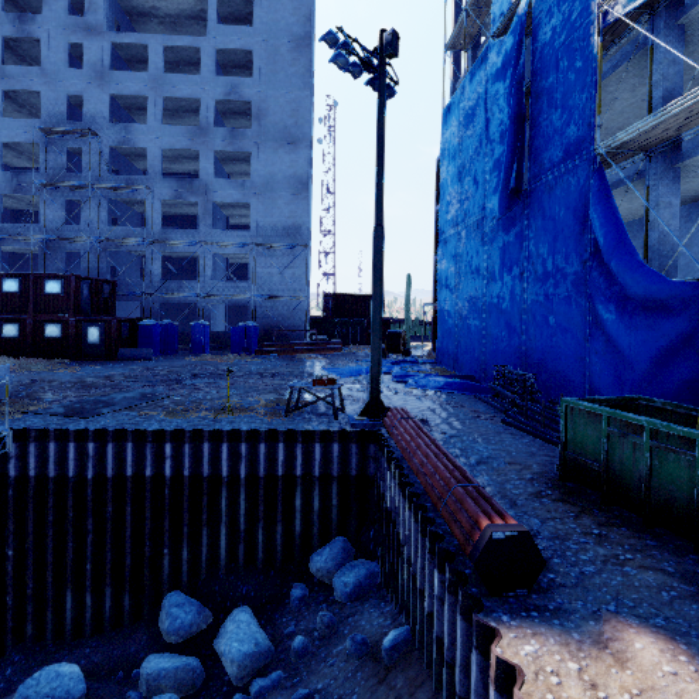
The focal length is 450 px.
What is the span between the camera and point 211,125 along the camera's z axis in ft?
112

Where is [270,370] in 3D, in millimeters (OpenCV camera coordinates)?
(-4377, 1031, 25179)

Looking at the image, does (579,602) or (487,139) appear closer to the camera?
(579,602)

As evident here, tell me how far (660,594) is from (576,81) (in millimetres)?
13919

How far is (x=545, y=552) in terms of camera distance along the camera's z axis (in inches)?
257

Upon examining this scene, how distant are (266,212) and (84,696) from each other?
3068 cm

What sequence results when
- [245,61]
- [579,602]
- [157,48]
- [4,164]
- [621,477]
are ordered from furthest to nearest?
[4,164] > [245,61] > [157,48] > [621,477] > [579,602]

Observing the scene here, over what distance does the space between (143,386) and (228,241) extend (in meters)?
19.1

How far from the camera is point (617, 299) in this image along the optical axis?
11741 millimetres

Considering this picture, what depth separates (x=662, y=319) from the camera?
10.2 metres

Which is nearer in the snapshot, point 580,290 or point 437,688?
point 437,688

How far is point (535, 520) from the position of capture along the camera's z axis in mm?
7361

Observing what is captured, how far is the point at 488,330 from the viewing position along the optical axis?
20.4 m

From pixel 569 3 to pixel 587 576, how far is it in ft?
53.3

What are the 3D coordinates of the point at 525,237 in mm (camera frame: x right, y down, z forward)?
(6589, -4280, 16825)

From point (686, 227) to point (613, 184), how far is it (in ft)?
13.9

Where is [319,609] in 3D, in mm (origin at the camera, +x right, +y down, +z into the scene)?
(-739, 6124, 11274)

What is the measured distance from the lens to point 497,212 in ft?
59.3

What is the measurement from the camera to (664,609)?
5378 millimetres

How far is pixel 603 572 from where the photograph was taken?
6.09 metres

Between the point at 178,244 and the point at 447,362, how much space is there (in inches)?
881

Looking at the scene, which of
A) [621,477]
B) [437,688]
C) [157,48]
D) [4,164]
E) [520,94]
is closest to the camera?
[437,688]

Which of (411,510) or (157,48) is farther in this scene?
(157,48)
